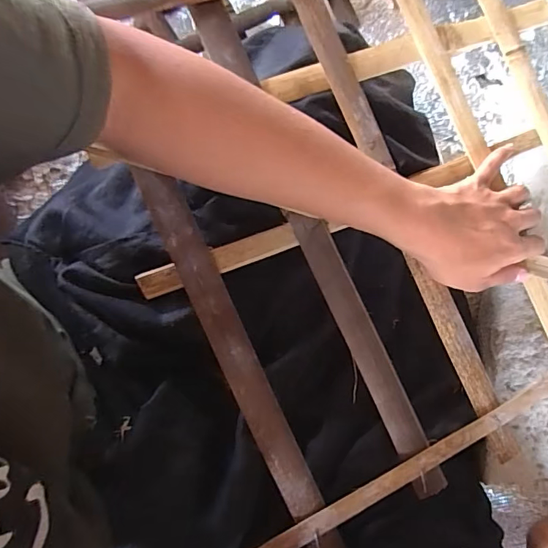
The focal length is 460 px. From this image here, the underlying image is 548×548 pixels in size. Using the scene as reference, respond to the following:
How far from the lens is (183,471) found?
37.0 centimetres

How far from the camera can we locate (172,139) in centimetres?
32.0

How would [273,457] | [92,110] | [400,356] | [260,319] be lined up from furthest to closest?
[400,356] → [260,319] → [273,457] → [92,110]

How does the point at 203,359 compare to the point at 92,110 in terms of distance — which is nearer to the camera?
the point at 92,110

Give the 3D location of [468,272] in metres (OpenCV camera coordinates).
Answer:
(0.161, -0.001, 0.356)

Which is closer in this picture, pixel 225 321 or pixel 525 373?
pixel 225 321

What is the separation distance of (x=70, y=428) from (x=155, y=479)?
7.3 cm

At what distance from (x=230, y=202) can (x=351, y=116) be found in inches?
5.10

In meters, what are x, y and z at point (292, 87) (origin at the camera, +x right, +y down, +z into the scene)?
(0.019, -0.162, 0.402)

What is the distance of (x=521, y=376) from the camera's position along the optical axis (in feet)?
1.370

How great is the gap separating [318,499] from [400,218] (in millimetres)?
237

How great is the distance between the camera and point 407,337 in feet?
1.581

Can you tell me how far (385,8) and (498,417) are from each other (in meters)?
0.558

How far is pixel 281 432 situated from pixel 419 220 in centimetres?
20.2

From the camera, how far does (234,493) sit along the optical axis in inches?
14.13

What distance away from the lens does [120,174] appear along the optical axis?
44.0 centimetres

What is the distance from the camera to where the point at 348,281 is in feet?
1.239

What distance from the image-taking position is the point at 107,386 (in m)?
0.399

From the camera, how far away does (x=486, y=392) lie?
38.4cm

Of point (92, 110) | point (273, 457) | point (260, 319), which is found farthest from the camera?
point (260, 319)

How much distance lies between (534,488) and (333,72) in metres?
0.488

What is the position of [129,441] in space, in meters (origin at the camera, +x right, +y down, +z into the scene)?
(-0.107, 0.129, 0.376)
